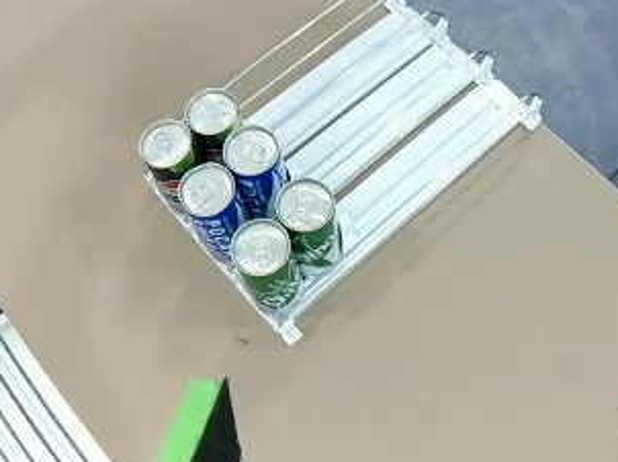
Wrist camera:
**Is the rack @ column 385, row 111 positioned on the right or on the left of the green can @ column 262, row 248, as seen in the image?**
Right

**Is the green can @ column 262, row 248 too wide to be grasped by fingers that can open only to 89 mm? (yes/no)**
No

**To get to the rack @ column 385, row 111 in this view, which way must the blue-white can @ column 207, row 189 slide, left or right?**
Right

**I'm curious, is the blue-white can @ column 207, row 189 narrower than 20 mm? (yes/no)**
No

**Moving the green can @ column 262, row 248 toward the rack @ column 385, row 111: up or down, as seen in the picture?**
Up

